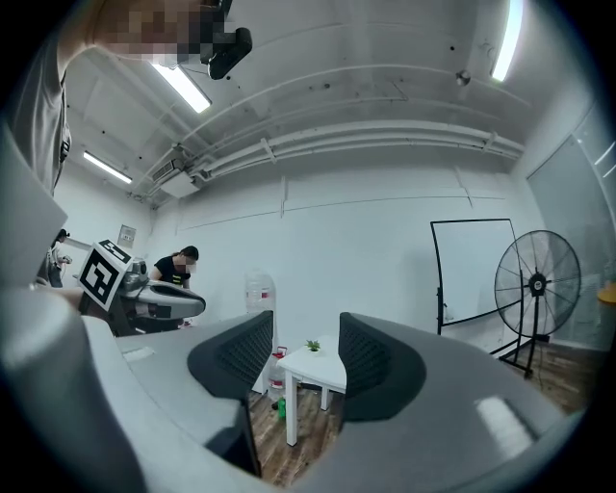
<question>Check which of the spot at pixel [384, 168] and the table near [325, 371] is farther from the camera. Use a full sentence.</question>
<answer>Out of the spot at pixel [384, 168] and the table near [325, 371], the one further from the camera is the spot at pixel [384, 168].</answer>
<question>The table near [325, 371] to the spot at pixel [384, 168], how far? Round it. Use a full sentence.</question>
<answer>As the crow flies, the table near [325, 371] to the spot at pixel [384, 168] is 211 cm.</answer>
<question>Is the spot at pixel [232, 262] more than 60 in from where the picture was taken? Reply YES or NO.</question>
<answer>YES</answer>
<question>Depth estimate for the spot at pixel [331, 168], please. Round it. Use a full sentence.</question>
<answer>Along the camera's viewing axis, the spot at pixel [331, 168] is 184 cm out.</answer>
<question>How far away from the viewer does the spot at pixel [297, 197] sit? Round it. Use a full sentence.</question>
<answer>Looking through the camera, the spot at pixel [297, 197] is about 185 cm away.</answer>
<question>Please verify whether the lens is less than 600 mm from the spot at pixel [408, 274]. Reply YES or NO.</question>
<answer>NO</answer>
